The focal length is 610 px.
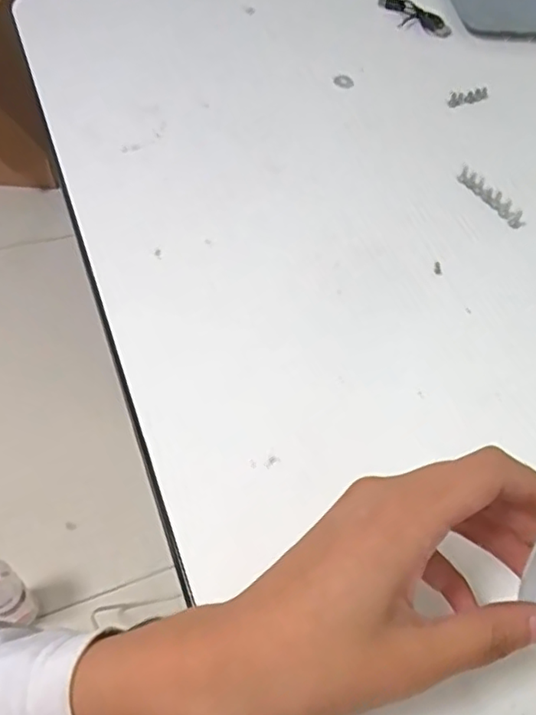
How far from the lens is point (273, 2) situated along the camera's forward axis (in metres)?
0.54

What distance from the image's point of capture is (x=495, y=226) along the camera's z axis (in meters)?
0.39

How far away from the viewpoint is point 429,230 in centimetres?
38.4

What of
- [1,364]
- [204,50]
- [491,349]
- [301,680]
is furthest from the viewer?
[1,364]

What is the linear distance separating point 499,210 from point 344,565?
290mm

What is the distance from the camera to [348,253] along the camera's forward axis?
0.36 m

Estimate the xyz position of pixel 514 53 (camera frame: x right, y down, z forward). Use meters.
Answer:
(0.216, -0.266, 0.520)

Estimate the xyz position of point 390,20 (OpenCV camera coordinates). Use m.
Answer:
(0.109, -0.300, 0.534)

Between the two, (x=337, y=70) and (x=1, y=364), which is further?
(x=1, y=364)

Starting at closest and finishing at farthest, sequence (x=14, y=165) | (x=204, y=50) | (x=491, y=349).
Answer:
(x=491, y=349) < (x=204, y=50) < (x=14, y=165)

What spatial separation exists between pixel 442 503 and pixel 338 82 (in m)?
0.38

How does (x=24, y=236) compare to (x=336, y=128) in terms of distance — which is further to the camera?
(x=24, y=236)

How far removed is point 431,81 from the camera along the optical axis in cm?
47.9

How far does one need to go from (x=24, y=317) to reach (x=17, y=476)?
0.50m

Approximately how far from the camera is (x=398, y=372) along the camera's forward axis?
0.34 meters

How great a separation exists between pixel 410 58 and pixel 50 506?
1.62 meters

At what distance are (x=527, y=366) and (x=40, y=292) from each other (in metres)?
1.33

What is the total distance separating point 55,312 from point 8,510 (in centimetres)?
62.4

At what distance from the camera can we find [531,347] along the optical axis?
0.34 m

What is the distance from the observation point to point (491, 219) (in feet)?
1.30

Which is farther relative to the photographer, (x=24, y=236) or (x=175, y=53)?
(x=24, y=236)

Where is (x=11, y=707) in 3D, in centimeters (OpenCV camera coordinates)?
(-8.8, 12.0, 21.4)

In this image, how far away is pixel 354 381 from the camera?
340 millimetres
